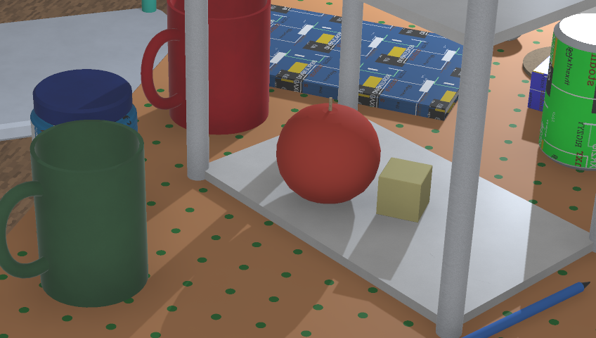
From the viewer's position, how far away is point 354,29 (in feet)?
3.556

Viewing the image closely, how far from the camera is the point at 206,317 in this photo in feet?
2.857

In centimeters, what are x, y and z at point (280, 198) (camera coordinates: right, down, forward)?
(-1.3, 2.2, 99.4)

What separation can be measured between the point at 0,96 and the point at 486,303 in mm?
1453

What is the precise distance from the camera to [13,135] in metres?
2.100

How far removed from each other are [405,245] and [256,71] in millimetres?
228

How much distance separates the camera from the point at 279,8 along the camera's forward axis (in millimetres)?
1314

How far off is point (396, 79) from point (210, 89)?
18.8 centimetres

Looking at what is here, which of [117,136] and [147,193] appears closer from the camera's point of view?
[117,136]

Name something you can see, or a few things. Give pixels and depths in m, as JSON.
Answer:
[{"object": "book", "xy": [386, 65], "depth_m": 1.202}, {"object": "mug", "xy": [85, 213], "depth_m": 0.841}]

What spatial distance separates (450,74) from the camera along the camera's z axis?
1.188 metres

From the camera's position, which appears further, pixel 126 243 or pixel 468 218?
pixel 126 243

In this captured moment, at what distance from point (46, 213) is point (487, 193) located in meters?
0.348

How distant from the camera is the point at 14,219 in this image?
2.711 metres

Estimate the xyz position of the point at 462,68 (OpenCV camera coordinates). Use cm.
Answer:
(9.7, -5.9, 76.9)

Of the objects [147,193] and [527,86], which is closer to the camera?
[147,193]

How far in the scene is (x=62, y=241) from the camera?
854 millimetres

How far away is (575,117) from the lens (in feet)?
3.406
